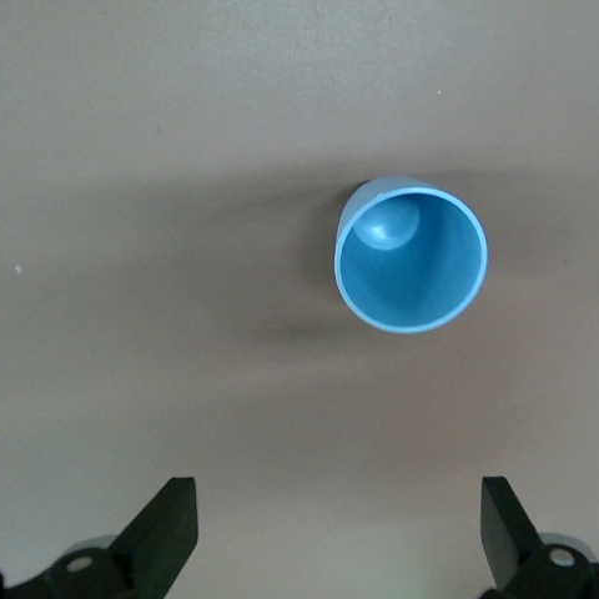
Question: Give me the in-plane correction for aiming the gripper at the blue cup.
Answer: right 37mm, up 81mm

